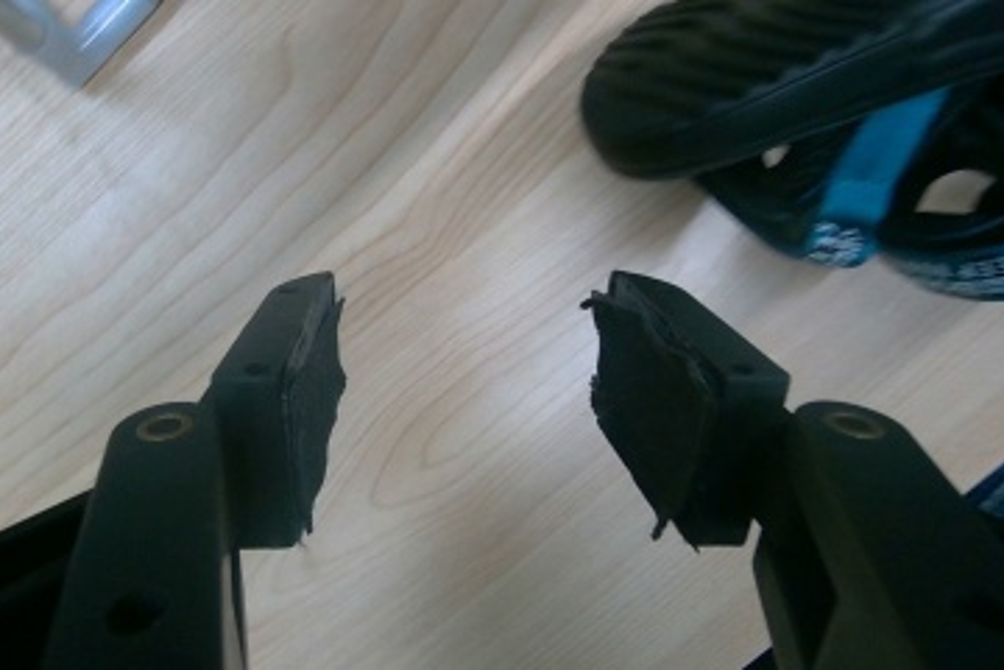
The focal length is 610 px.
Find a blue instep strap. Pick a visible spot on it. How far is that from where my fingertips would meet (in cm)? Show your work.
Where the fingertips would meet: at (456, 309), depth ~ 10.8 cm
Blue instep strap: at (871, 166), depth ~ 14.5 cm
Ahead = object depth - fingertip depth = 14.5 - 10.8 = 3.7 cm
Right of the fingertips ~ 10.2 cm
Down from the fingertips ~ -3.6 cm
Total distance = sqrt(ahead**2 + right**2 + down**2) = sqrt(3.7**2 + 10.2**2 + (-3.6)**2) = 11.4 cm
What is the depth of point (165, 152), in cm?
18.7
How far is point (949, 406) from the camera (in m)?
0.20
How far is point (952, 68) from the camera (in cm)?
11.3
